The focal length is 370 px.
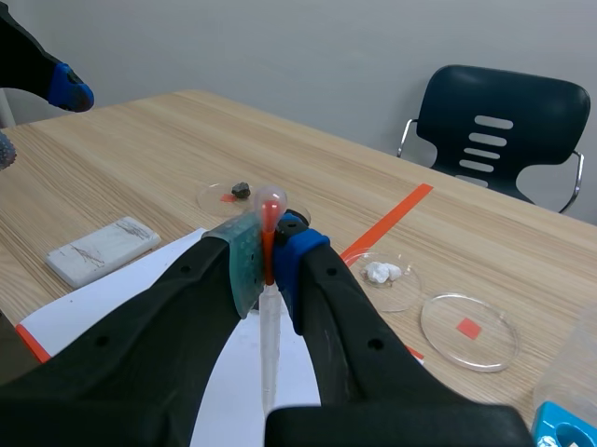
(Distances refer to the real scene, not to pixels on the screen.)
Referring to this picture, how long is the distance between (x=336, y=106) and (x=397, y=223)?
948mm

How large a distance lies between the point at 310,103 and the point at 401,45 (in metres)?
0.379

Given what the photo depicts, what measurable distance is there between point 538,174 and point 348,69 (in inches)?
28.91

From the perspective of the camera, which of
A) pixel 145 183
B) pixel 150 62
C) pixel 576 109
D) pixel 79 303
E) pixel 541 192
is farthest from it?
pixel 150 62

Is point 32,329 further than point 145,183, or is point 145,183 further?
point 145,183

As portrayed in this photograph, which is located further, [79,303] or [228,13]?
[228,13]

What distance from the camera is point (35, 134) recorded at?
2.121 feet

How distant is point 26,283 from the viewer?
361mm

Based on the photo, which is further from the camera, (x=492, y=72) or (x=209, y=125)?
(x=492, y=72)

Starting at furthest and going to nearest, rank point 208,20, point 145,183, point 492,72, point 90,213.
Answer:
point 208,20, point 492,72, point 145,183, point 90,213

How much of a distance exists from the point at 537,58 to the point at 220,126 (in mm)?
967

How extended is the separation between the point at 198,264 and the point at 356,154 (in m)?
0.616

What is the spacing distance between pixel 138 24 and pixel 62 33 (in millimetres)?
429

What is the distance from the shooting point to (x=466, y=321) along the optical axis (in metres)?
0.364

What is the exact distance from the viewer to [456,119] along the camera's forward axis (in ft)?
3.720

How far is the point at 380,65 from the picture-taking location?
121.9cm

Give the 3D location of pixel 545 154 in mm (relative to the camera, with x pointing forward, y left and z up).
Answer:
(1081, -722, 202)

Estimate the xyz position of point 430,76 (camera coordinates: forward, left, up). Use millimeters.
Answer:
(1189, -414, 475)

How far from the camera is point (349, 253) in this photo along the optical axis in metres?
0.437

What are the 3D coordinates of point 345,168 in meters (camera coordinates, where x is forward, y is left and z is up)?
(0.626, -0.071, 0.091)

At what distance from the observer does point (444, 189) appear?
591 millimetres

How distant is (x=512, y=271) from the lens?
43.5cm

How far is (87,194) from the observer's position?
19.66 inches
